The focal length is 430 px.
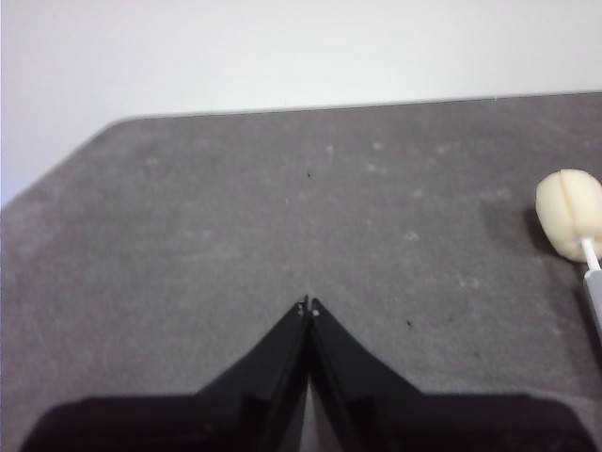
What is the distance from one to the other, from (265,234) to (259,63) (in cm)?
40.9

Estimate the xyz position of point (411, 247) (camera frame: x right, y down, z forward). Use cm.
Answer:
(9.0, 1.8, 37.1)

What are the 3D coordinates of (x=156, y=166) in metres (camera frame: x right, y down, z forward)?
(-0.196, -0.078, 0.553)

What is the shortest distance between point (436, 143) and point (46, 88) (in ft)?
2.11

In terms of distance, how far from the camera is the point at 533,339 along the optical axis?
27.6cm

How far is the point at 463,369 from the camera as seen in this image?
259mm

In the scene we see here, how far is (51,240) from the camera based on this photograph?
0.41 m

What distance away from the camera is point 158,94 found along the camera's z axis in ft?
2.39

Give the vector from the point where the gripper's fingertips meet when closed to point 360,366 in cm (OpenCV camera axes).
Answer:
(1.1, 0.2, -4.4)

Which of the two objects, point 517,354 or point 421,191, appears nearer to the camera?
point 517,354

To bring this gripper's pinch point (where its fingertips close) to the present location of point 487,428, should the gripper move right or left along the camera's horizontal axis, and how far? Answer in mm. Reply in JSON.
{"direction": "right", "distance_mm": 22}

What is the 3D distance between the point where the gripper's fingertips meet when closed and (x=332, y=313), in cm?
17.9

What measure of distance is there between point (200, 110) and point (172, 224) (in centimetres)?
37.5

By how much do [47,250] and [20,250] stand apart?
0.090 feet

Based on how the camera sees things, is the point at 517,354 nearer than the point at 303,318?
No

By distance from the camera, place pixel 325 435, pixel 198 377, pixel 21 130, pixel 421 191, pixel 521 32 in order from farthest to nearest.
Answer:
pixel 21 130 → pixel 521 32 → pixel 421 191 → pixel 198 377 → pixel 325 435

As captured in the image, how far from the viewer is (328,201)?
1.473ft

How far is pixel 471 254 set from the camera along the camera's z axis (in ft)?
1.17

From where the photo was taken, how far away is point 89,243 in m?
0.40

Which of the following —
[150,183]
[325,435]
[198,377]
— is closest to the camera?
[325,435]

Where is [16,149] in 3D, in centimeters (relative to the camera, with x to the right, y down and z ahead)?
(-52.9, -14.1, 77.8)

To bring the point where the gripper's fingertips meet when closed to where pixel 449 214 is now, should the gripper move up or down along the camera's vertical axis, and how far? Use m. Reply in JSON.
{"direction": "up", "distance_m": 0.039}

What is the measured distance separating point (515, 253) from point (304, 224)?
7.33 inches

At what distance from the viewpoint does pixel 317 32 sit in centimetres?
67.5

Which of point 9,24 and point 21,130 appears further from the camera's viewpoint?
point 21,130

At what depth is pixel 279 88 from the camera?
719 mm

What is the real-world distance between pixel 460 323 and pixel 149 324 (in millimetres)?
218
